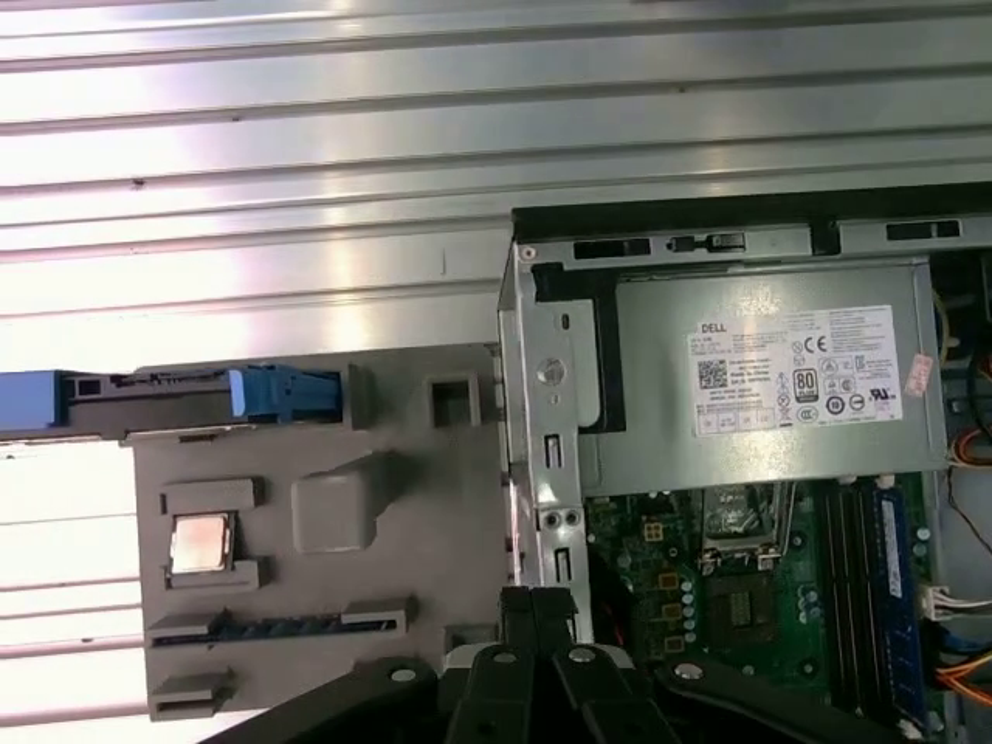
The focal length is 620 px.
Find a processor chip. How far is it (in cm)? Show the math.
Location: (202, 535)
Endpoints: (172, 543), (230, 543)
Size in the image = 230 - 172 = 58 px
Real size: about 3.3 cm
Distance from the camera = focal length * real size / size in the image = 620 * 3.3 / 58 = 35.3 cm
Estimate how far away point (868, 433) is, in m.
0.22
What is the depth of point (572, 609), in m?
0.14
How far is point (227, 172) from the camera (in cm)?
38.1
